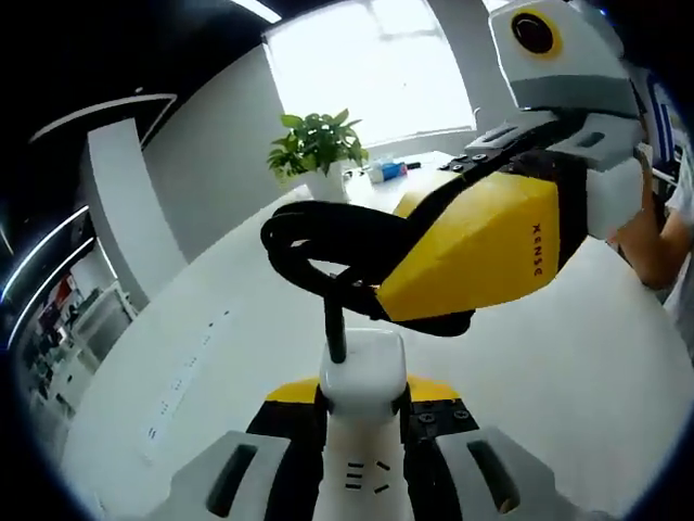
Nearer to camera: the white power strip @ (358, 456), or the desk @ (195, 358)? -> The white power strip.
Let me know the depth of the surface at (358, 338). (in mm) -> ~105 mm.
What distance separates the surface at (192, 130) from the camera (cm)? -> ~178.1 cm.
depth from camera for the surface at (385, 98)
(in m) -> ~1.639 m.
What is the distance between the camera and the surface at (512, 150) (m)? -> ~0.067 m.
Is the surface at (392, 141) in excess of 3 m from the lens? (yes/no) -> No.
